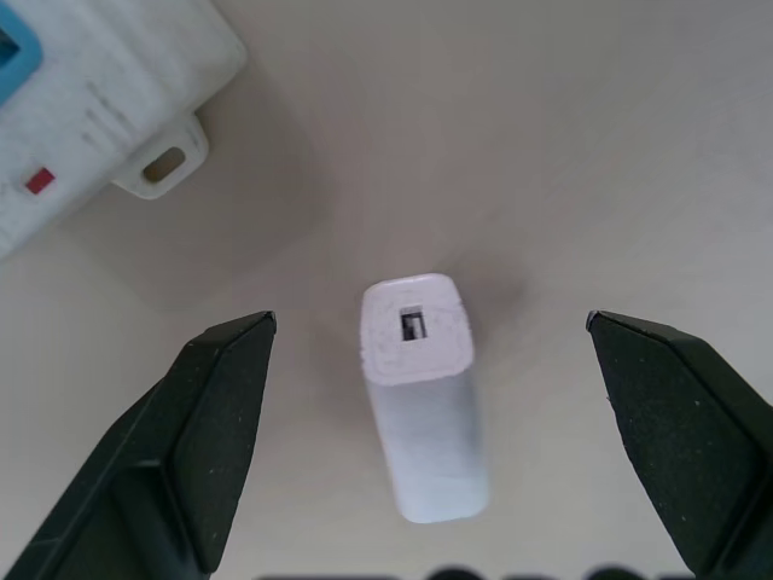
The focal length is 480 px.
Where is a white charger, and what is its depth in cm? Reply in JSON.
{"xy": [414, 329], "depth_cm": 10.1}
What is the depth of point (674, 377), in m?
0.073
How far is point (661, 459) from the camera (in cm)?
7.7
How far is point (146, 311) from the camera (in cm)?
11.6
